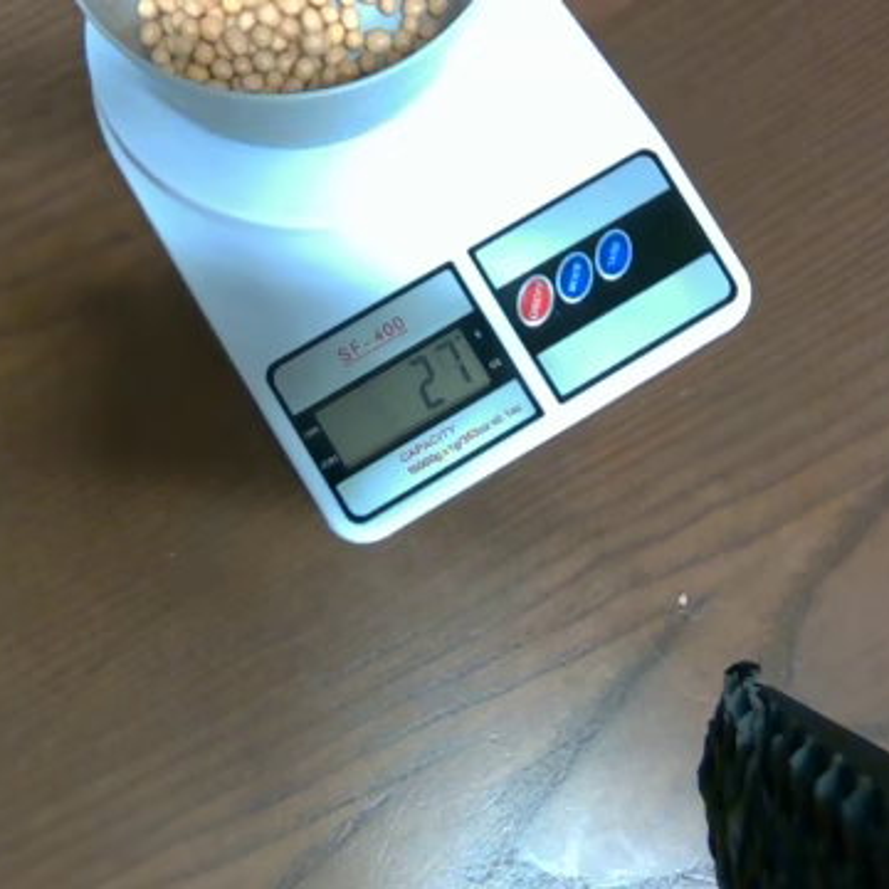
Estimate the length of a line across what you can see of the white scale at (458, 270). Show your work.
Real size ≈ 15.0 cm
Opposite edges: (200, 304), (604, 62)
Apparent size = √((604 - 200)² + (304 - 62)²) = 471 px
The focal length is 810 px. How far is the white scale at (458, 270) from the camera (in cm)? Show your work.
Distance = focal length · real size / apparent size = 810 · 15.0 / 471 = 25.8 cm
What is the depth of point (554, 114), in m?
0.25
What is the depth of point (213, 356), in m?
0.27
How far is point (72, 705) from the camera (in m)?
0.25
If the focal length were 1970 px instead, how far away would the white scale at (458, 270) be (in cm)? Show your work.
Distance = focal length · real size / apparent size = 1970 · 15.0 / 471 = 62.7 cm
